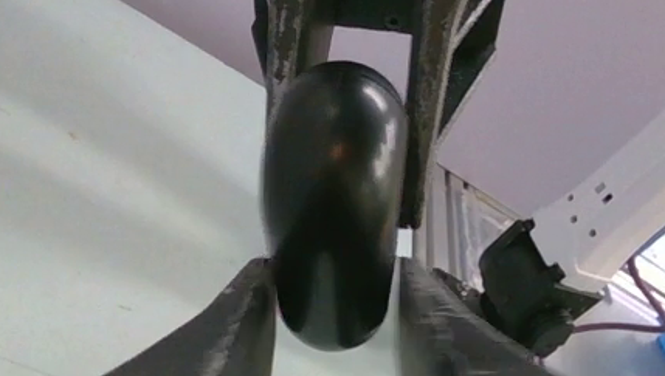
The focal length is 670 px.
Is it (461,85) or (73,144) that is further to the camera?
(73,144)

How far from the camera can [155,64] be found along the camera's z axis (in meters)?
0.664

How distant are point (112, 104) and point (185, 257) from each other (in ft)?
0.554

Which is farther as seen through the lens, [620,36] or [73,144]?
[620,36]

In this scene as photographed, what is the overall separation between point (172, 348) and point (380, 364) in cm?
47.2

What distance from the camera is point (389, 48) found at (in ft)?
2.522

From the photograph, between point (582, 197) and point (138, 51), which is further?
point (138, 51)

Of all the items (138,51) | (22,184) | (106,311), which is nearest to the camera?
(106,311)

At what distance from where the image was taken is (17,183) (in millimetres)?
469

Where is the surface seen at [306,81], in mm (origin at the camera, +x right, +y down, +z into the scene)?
(-4, -18, 114)

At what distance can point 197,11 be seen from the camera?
767 millimetres

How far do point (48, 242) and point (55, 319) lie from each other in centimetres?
6.1

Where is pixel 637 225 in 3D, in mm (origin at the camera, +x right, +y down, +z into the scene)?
(213, 26, 459)

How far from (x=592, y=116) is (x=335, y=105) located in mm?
755

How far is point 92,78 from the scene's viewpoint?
59.5 centimetres

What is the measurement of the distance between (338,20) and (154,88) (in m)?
0.470

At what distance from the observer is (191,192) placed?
1.843ft

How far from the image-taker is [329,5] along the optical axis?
0.179 metres

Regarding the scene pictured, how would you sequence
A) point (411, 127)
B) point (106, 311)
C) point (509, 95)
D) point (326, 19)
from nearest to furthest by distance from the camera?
point (411, 127), point (326, 19), point (106, 311), point (509, 95)

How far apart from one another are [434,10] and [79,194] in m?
0.414

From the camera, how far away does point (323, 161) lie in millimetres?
107

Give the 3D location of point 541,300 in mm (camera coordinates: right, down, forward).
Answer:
(158, 86, 500)

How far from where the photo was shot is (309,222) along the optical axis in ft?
0.363
